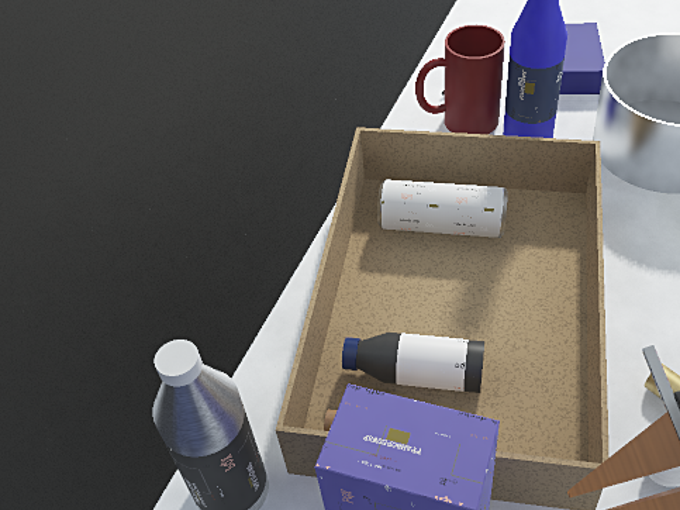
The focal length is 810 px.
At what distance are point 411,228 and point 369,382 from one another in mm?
186

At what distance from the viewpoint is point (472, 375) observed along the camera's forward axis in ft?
2.316

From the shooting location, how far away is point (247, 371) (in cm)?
78.0

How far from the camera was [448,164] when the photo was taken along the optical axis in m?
0.901

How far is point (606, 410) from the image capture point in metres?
0.632

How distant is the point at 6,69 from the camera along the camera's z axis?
105.26 inches

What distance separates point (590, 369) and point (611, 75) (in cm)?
38.6

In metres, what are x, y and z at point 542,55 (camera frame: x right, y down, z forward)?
(0.215, -0.211, 0.857)

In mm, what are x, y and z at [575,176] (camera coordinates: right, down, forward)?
(258, -85, 880)

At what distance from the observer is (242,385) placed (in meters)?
0.769

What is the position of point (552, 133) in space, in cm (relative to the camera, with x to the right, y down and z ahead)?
(25.2, -14.4, 95.3)

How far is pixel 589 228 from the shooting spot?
831 mm

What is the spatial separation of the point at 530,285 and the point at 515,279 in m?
0.016

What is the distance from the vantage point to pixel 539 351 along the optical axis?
76.0 centimetres

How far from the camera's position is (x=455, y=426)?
1.730 ft
